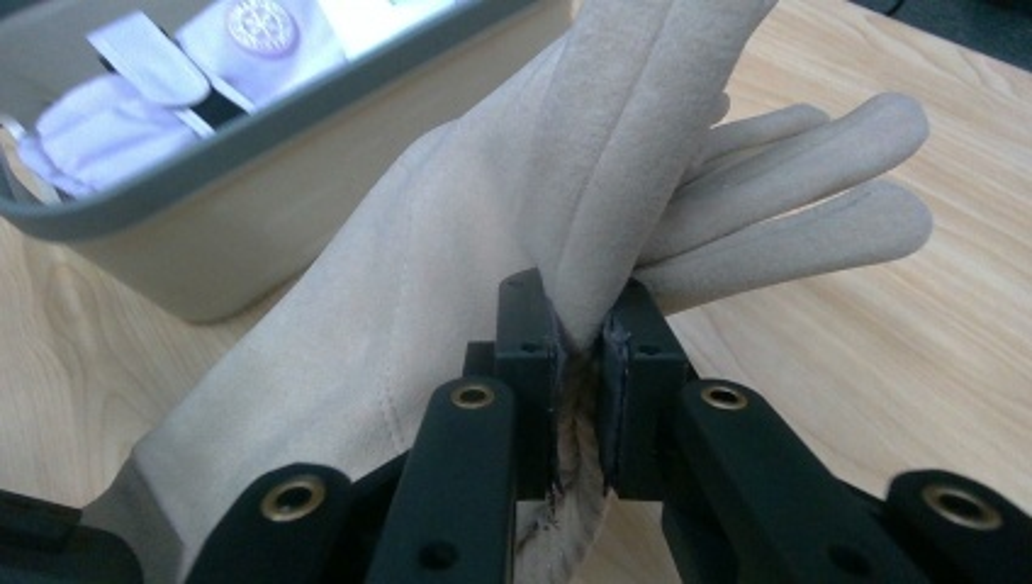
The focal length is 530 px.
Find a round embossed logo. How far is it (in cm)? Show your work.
Location: (273, 27)
Endpoints: (230, 29), (295, 29)
Span in pixels = 295 - 230 = 65 px
Actual span ≈ 2.8 cm
Distance = focal length × actual span / span in pixels = 530 × 2.8 / 65 = 22.8 cm
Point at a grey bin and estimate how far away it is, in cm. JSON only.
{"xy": [205, 229], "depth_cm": 20.2}
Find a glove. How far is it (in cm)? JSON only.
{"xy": [585, 183], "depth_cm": 8.7}
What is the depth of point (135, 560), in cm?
8.6
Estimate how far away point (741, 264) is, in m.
0.095
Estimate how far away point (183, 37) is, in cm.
24.4
